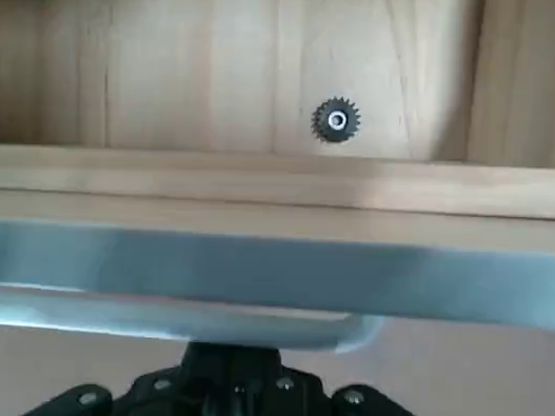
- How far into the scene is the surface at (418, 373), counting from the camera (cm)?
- I'd say 40.2 centimetres.
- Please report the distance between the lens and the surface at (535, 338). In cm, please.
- Approximately 38.8 centimetres.
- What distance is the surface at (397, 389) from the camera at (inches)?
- About 16.0 inches from the camera.
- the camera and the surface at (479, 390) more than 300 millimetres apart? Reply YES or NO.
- YES
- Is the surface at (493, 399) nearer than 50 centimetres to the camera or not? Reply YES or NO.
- YES
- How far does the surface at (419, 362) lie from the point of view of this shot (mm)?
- It's roughly 401 millimetres from the lens.
